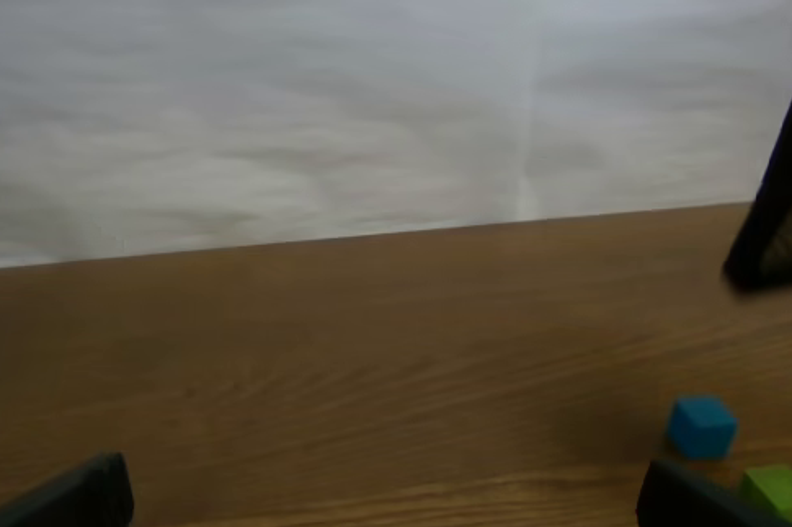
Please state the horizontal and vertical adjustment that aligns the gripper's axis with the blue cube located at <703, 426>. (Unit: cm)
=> 18 cm right, 13 cm down.
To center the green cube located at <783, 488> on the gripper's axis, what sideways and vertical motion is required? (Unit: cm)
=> 20 cm right, 13 cm down.
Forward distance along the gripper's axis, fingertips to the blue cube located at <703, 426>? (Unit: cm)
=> 18 cm.
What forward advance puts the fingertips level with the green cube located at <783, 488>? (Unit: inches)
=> 5 in.
